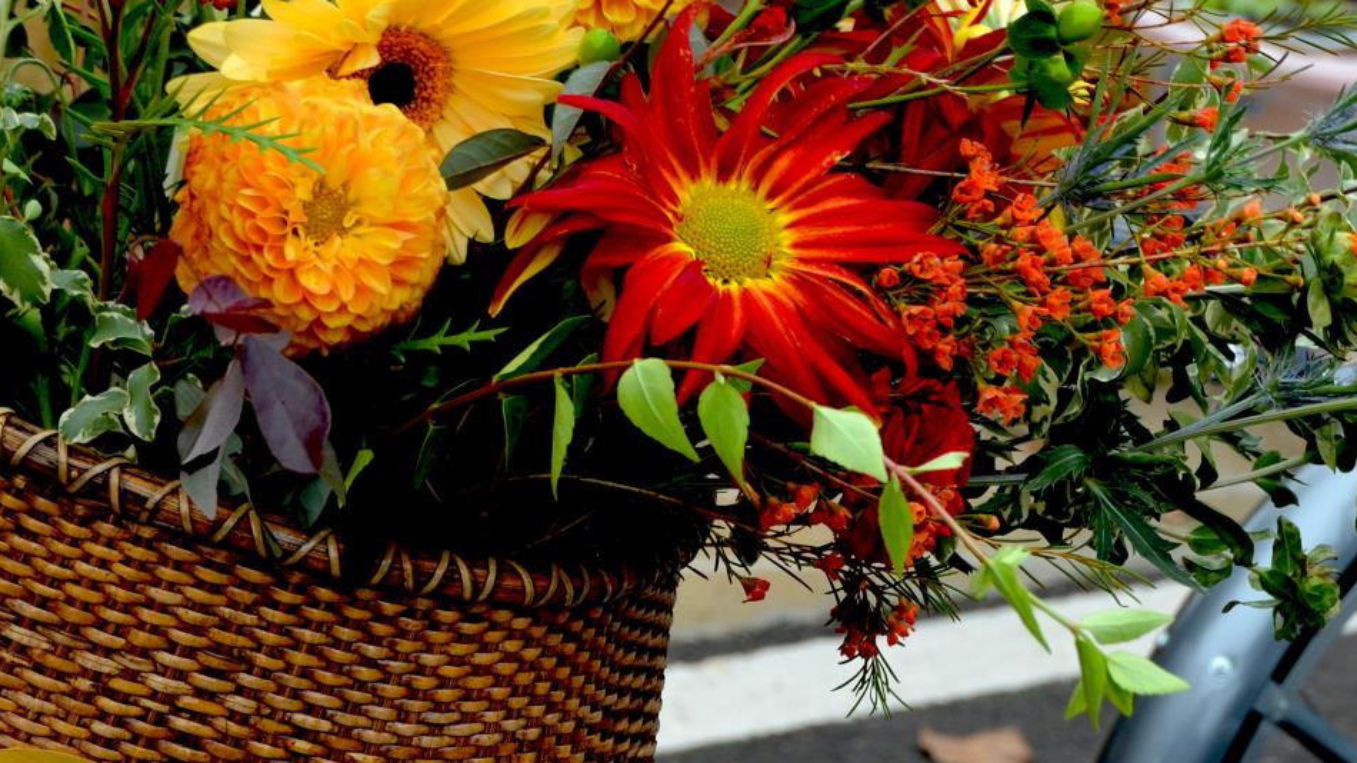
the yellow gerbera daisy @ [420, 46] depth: 1.19 m.
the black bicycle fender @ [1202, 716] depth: 1.66 m.
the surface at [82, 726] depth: 1.22 m.
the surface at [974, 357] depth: 1.22 m.
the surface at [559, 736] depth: 1.27 m.
